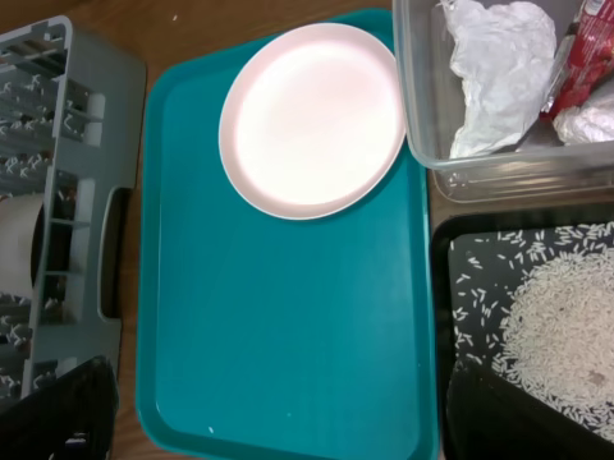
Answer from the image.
Operator: What depth does the camera see point [211, 65] at? Answer in meters. Format: JSON
Robot: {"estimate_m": 0.450}
Operator: Does point [346, 189] lie farther from the camera than point [12, 130]? Format: JSON
Robot: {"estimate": false}
Operator: Of point [251, 82] and point [7, 401], which lies nearer to the camera? Format: JSON
Robot: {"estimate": "point [251, 82]"}
Operator: Is point [241, 343] set back farther from the camera than point [502, 344]? Format: JSON
Robot: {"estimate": true}
Operator: What's the spatial distance between point [251, 82] and point [502, 344]? Answer in meters. Format: JSON
Robot: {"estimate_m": 0.324}
